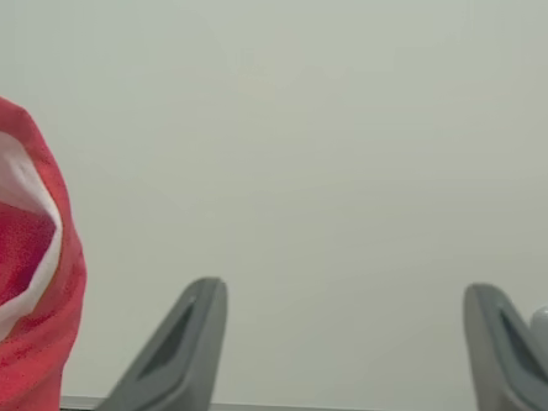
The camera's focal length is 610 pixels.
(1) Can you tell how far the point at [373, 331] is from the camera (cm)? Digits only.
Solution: 71.3
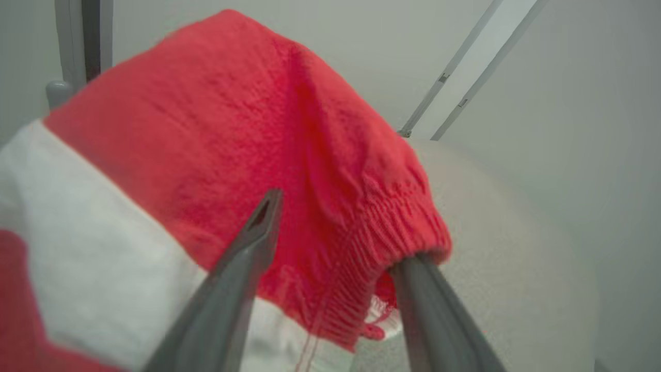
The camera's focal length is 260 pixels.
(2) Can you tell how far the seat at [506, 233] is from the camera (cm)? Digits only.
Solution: 44.7
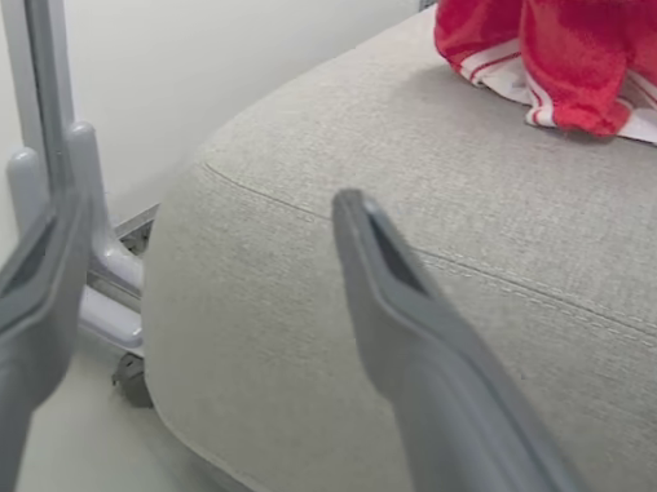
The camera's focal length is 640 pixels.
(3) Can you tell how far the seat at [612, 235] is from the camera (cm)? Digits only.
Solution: 33.9
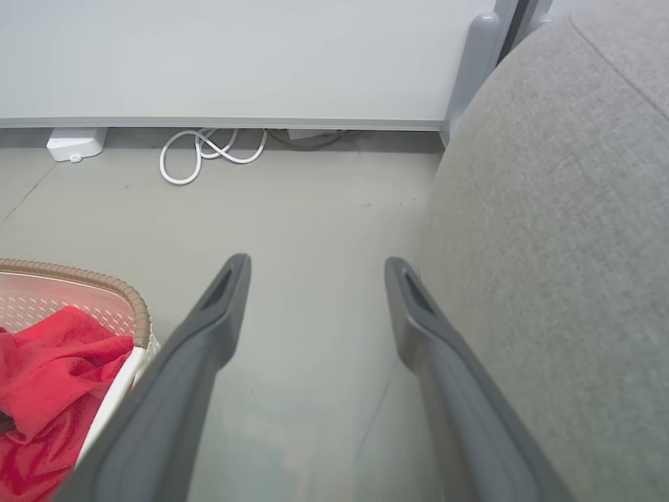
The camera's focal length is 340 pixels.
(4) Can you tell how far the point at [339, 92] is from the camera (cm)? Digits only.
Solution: 54.9
